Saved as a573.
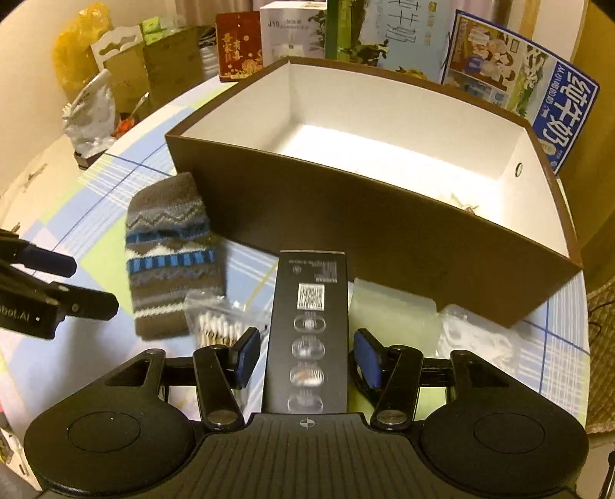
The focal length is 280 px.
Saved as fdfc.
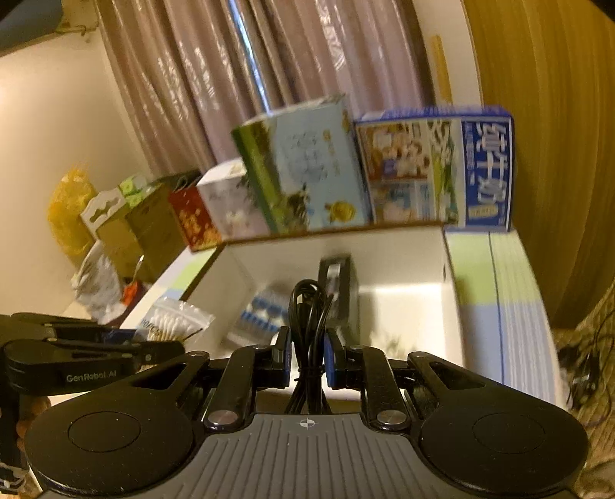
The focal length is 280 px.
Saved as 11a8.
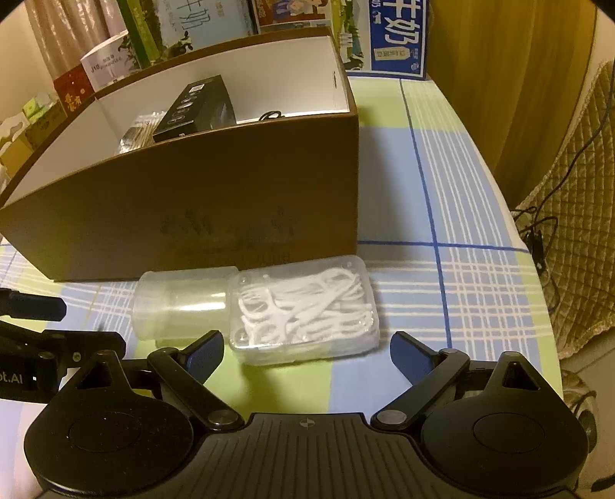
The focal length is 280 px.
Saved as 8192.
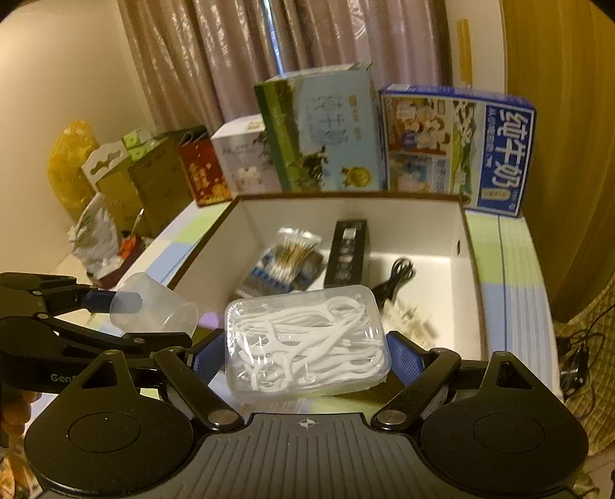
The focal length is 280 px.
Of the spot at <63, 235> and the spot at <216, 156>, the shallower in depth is the spot at <216, 156>.
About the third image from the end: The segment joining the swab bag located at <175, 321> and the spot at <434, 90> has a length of 133 cm.
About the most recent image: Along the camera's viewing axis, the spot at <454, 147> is 42 cm out.
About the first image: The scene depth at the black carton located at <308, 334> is 12 cm.
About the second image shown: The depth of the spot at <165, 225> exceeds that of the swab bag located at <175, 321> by 109 cm.
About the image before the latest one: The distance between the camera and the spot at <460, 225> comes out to 21 cm.
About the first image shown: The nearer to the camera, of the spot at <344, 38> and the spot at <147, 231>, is the spot at <147, 231>.
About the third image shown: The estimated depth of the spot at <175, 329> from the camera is 17 cm.
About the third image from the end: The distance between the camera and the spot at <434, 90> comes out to 101 cm.
